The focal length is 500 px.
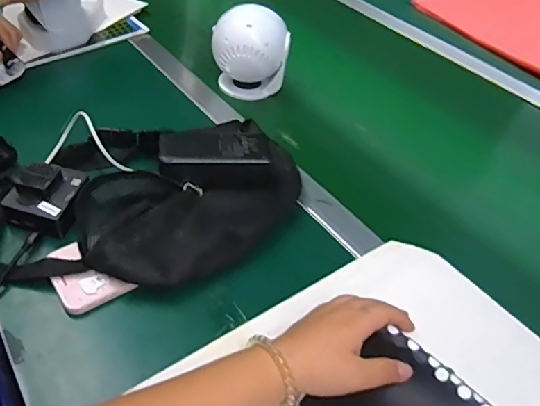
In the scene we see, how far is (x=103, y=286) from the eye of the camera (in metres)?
0.472

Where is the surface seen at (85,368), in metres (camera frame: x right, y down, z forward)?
(-0.165, 0.147, 0.433)

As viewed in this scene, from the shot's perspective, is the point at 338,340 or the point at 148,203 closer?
the point at 338,340

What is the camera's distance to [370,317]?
44.5 centimetres

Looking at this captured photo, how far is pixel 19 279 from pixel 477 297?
1.469ft

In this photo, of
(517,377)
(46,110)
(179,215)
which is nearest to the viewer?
(517,377)

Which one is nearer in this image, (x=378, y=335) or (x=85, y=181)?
(x=378, y=335)

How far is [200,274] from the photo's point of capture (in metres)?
0.495

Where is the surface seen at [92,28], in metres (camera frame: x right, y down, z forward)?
(-0.308, -0.304, 0.833)

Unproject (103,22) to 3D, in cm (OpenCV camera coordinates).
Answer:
(-30.0, -32.4, 86.4)

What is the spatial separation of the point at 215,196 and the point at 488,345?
29.8cm

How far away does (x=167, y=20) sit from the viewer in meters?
1.585

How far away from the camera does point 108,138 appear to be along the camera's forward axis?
605 mm

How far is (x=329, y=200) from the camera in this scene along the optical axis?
1.986 ft

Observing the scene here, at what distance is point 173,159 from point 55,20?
1.296 ft

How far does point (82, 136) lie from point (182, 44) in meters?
1.150

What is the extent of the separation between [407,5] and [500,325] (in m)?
0.758

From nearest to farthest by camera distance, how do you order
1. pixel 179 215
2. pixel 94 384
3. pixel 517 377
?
pixel 94 384
pixel 517 377
pixel 179 215

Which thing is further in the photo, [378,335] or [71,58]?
[71,58]

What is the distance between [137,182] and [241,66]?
0.265m

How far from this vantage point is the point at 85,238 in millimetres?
510

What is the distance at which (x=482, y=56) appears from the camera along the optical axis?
3.128ft

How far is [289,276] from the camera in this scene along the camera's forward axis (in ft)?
1.733
